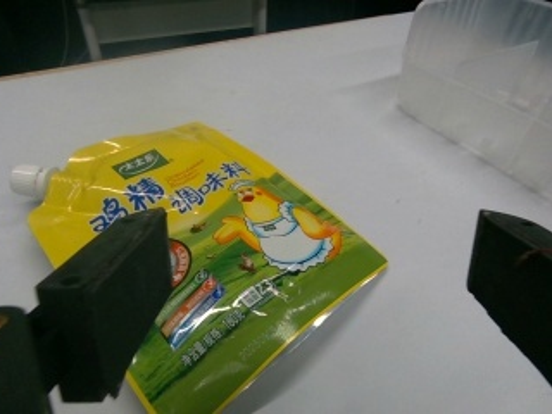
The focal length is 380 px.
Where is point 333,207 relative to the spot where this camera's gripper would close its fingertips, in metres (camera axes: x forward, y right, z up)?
(0.149, 0.028, 0.007)

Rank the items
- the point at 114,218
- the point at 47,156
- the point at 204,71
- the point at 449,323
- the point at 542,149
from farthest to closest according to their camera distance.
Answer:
the point at 204,71 > the point at 47,156 > the point at 542,149 > the point at 114,218 > the point at 449,323

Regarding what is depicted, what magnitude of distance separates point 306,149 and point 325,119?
0.05m

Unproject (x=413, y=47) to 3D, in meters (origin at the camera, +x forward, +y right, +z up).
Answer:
(0.346, 0.128, 0.149)

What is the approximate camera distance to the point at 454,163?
0.31 m

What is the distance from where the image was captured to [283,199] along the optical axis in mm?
240

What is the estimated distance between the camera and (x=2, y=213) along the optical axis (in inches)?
9.65

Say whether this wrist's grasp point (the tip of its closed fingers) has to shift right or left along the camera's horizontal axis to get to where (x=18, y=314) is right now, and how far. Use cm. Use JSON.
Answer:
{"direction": "left", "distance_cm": 5.3}

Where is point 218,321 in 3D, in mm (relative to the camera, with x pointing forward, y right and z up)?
(171, -26, -52)

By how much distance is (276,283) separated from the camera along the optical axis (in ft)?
0.61

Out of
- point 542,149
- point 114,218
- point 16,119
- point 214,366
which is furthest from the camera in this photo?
point 16,119

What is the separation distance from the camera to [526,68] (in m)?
0.37

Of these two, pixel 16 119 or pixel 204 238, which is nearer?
pixel 204 238

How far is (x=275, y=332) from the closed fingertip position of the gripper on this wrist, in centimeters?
7.7

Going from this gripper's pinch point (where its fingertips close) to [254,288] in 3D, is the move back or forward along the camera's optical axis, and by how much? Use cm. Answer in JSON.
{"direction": "forward", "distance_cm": 7.1}

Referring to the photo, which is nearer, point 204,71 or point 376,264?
point 376,264

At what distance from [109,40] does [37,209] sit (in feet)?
5.14

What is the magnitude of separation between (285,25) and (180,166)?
5.925 feet

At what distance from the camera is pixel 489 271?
0.289 feet

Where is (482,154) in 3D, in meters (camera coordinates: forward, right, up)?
(0.310, 0.174, 0.044)

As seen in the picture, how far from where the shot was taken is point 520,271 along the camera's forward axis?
0.08 m

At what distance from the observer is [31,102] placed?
0.35m

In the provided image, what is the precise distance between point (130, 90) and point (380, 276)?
0.30 m

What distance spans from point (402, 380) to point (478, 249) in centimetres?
11.2

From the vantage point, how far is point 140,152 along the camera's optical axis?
267mm

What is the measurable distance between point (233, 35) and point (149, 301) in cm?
184.9

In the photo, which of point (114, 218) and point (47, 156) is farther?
point (47, 156)
